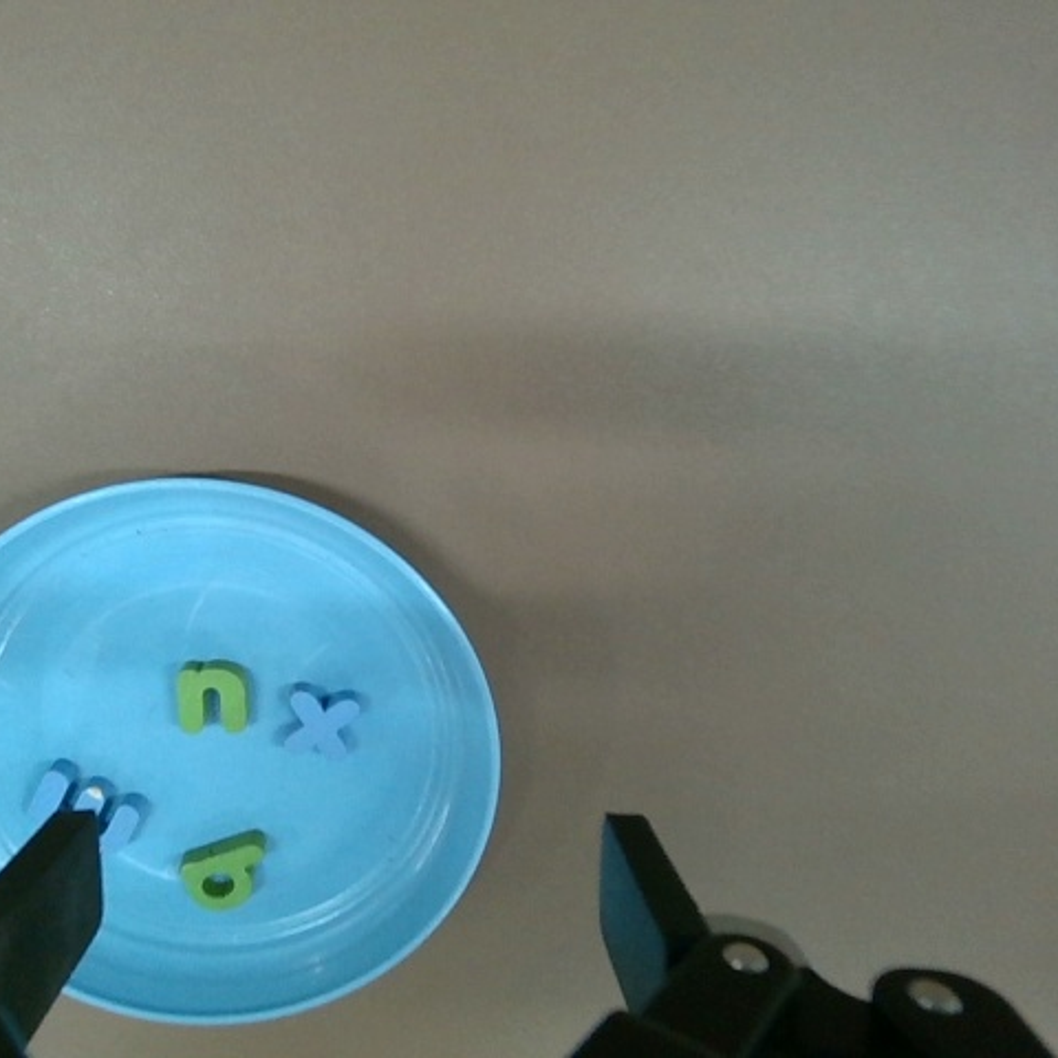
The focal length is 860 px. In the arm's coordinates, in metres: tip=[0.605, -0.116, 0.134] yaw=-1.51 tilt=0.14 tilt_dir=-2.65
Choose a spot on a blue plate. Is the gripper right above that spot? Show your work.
Blue plate: pixel (355, 754)
Spot straight below the gripper: (351, 637)
Error right in the image: about 0.000 m
Error up in the image: about -0.045 m
Image right, in the arm's axes = (cos(yaw), sin(yaw)) = (cos(-1.51), sin(-1.51)) = (0.061, -0.998)
Image up, in the arm's axes = (-sin(yaw), cos(yaw)) = (0.998, 0.061)
Move = error right * image right + error up * image up = 0.000 * (0.061, -0.998) + (-0.045) * (0.998, 0.061) = (-0.045, -0.003) m
New position = tip + move = (0.605, -0.116) + (-0.045, -0.003) = (0.560, -0.119) m
Length of the move = sqrt((-0.045)^2 + (-0.003)^2) = 0.045 m
Lined up (within 0.02 m)? 0.045 >= 0.02, so no
